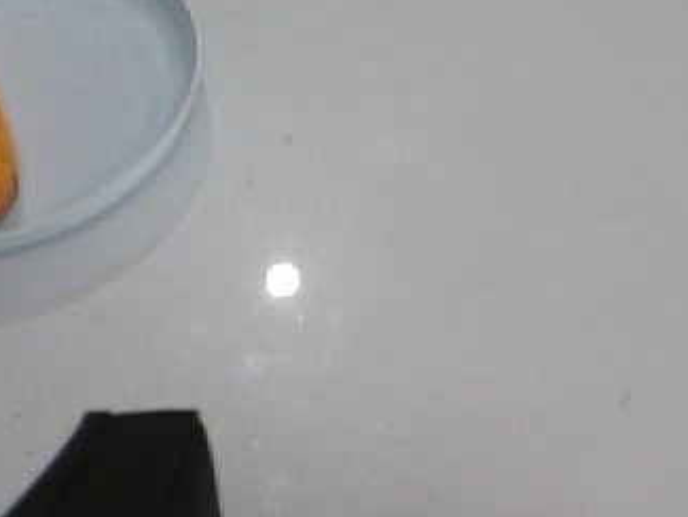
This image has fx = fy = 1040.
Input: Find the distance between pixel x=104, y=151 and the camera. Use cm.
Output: 46.1 centimeters
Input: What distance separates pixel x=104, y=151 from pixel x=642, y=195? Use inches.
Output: 9.2 inches
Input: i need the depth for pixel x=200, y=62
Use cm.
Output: 46.6 centimeters
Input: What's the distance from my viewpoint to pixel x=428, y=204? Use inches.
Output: 17.3 inches
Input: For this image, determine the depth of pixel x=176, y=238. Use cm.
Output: 43.4 centimeters
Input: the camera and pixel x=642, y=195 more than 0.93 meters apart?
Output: no
